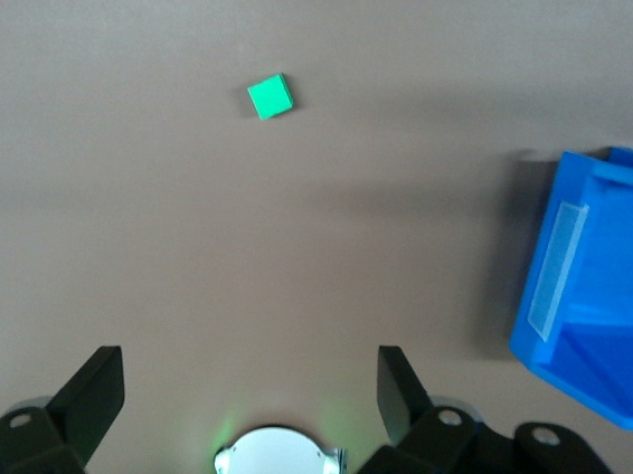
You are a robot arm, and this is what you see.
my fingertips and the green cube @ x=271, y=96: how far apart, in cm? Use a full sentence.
The green cube @ x=271, y=96 sits 32.5 centimeters from the gripper's fingertips.
